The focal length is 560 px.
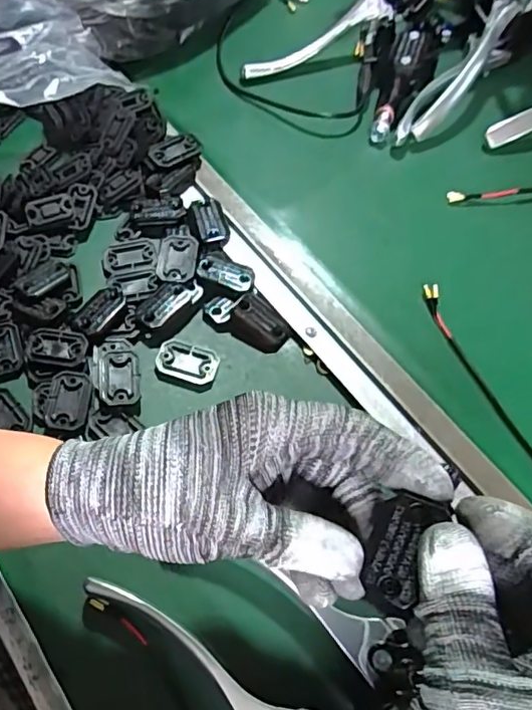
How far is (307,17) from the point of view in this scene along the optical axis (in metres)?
0.613

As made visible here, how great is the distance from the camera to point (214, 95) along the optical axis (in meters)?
0.543

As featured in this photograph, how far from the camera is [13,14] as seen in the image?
46.4cm

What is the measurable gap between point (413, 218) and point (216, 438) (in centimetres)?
32.2

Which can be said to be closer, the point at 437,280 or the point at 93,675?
the point at 93,675

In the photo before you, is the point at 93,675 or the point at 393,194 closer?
the point at 93,675

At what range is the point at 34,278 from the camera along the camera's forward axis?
400mm

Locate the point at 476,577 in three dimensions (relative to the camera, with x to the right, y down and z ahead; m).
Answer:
(0.070, 0.079, 0.198)

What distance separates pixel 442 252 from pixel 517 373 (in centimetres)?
10.8

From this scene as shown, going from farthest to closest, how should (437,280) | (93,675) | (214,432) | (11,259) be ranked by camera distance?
(437,280) → (11,259) → (93,675) → (214,432)

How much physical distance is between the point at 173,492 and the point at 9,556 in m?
0.175

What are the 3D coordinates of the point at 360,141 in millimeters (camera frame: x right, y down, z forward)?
(69, -167, 519)

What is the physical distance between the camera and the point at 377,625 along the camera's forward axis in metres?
0.298

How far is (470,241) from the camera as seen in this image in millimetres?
476

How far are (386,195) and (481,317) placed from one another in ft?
0.411

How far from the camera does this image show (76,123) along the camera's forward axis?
480 millimetres

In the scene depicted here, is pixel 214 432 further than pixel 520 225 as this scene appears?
No

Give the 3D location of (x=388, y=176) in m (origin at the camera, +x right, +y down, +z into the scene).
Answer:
(0.090, -0.134, 0.503)

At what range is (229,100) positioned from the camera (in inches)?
21.12

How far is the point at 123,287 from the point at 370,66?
29.2 centimetres

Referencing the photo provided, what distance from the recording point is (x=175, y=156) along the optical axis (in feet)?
1.541

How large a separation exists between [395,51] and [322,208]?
13.5cm

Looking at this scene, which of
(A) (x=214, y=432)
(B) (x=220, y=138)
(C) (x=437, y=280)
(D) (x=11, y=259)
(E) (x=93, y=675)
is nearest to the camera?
(A) (x=214, y=432)
